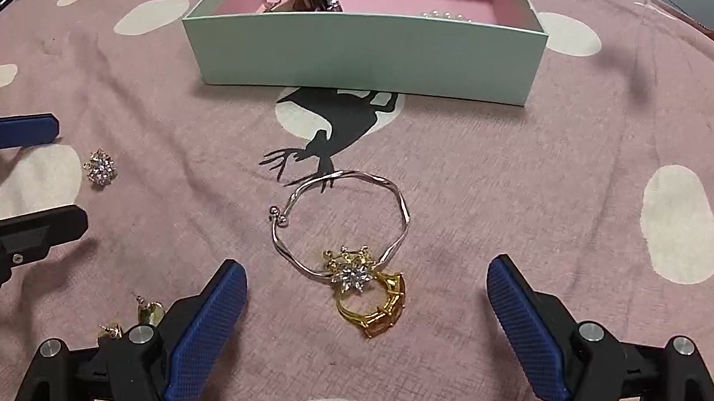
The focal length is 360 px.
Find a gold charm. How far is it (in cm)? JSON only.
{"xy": [350, 269], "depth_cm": 12.4}
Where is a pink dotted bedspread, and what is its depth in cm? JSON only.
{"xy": [646, 185], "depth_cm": 14.5}
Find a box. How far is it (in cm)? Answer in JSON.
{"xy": [383, 45], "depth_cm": 17.4}
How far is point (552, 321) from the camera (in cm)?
7.6
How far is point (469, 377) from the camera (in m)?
0.099
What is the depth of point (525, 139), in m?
0.172
